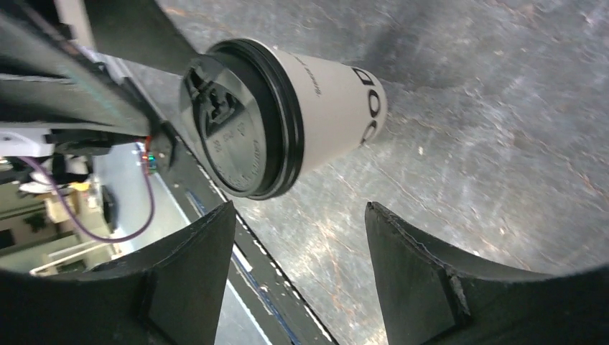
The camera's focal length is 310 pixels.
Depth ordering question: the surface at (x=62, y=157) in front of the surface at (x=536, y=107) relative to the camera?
No
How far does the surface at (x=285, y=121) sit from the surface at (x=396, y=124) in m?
It's about 0.115 m.
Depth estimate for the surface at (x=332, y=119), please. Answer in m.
0.170 m, roughly.
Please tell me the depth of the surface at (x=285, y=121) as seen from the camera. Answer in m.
Somewhere near 0.146 m.
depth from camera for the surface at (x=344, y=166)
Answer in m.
I'd say 0.273 m.
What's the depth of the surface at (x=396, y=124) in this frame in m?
Roughly 0.231 m from the viewpoint.
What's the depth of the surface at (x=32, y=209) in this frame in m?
It's 5.150 m away.
